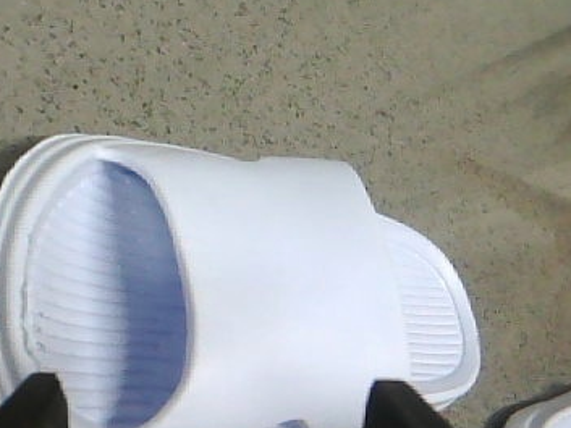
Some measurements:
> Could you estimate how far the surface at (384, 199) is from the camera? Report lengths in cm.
39.1 cm
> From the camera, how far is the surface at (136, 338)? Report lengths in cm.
20.9 cm
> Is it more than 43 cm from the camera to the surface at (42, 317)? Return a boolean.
false
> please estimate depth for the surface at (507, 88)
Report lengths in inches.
22.9 in
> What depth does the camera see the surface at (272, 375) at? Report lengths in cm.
21.5 cm
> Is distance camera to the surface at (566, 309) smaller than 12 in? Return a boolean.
false
